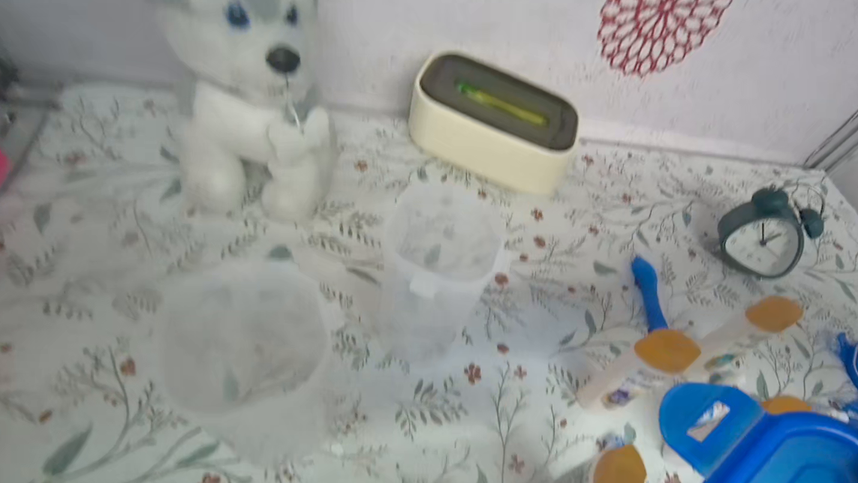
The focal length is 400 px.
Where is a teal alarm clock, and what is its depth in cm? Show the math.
Pixel: (763, 232)
Endpoints: (769, 278), (772, 188)
Apparent size = √((772 - 769)² + (278 - 188)²) = 90 px
True size ≈ 10.8 cm
Depth = focal length × true size / apparent size = 400 × 10.8 / 90 = 48.0 cm
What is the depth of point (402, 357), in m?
0.348
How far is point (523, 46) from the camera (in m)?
0.491
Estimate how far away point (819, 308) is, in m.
0.522
